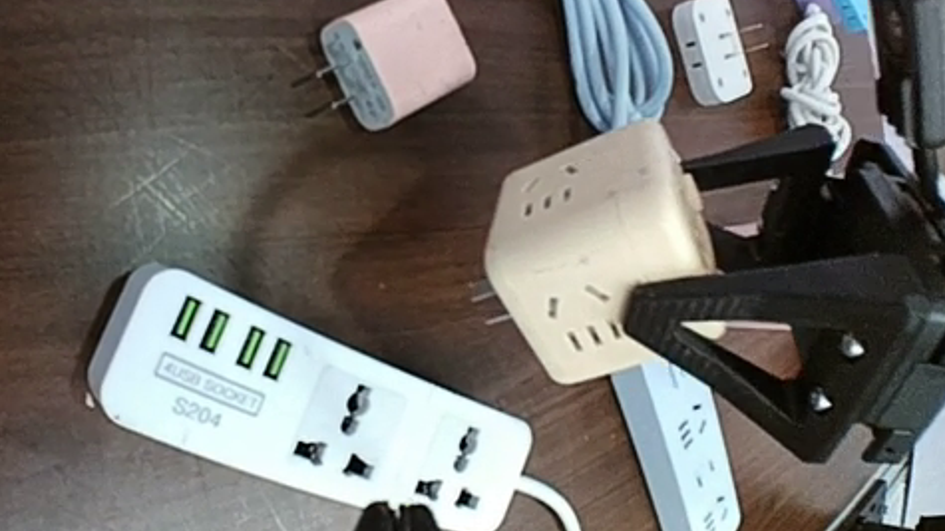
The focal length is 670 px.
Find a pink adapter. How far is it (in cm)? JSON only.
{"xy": [398, 54], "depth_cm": 23.2}
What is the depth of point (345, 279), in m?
0.244
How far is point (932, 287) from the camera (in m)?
0.130
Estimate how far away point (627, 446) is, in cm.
31.8
